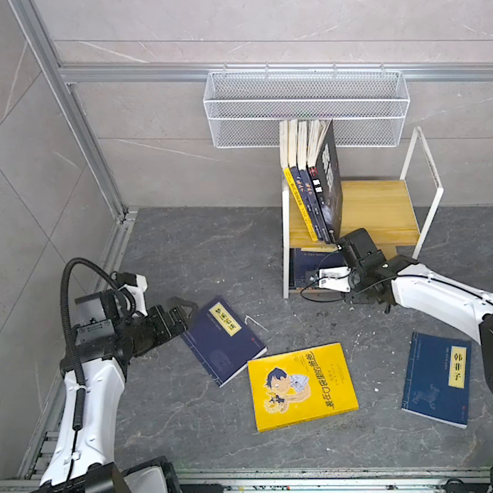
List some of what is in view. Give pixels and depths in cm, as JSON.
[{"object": "yellow book on shelf", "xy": [284, 128], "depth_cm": 80.2}, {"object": "yellow cartoon book", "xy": [288, 390], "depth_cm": 87.3}, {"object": "white wire mesh basket", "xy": [241, 102], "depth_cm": 98.9}]
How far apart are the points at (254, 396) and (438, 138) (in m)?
0.773
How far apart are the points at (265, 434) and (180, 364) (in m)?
0.246
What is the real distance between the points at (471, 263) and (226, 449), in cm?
75.4
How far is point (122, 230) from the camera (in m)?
1.216
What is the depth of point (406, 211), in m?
0.948
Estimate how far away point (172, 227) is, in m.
1.192
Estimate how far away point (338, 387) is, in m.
0.880
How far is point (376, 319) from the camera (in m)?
0.997
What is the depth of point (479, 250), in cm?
114.2
